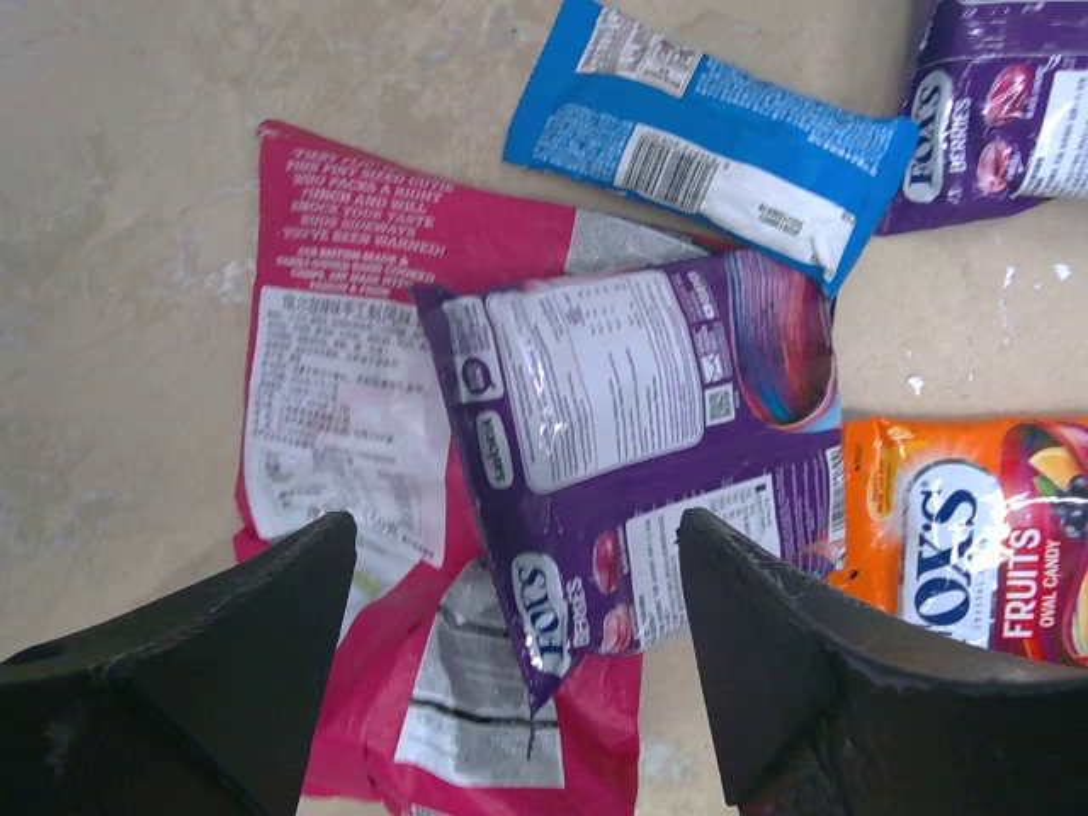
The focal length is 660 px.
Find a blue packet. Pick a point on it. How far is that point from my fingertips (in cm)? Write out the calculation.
Where the fingertips would meet: at (515, 525), depth ≈ 14.8 cm
Blue packet: at (629, 111), depth ≈ 22.4 cm
Forward = object depth − fingertip depth = 22.4 − 14.8 = 7.6 cm
Right of the fingertips ≈ 3.4 cm
Down from the fingertips ≈ -12.8 cm
Straight-line distance = √(forward² + right² + down²) = √(7.6² + 3.4² + (-12.8)²) = 15.3 cm
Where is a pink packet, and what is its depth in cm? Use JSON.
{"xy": [345, 415], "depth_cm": 21.5}
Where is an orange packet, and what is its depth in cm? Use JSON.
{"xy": [964, 510], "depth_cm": 25.3}
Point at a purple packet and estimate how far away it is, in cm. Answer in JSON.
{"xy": [624, 400], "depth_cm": 19.9}
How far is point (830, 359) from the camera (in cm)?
23.5
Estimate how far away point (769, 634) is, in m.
0.089
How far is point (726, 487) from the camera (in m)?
0.220
